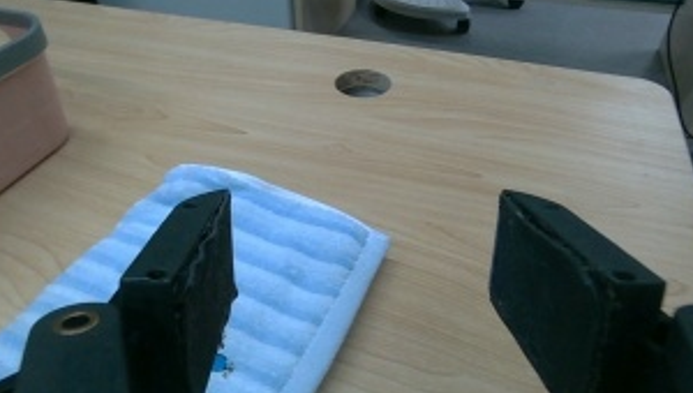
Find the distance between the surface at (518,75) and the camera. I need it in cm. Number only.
45.1
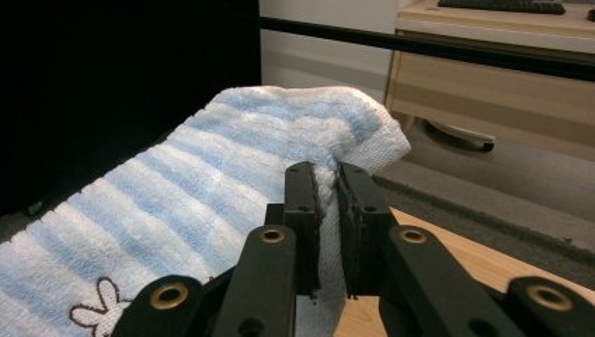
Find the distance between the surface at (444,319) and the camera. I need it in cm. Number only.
4.8
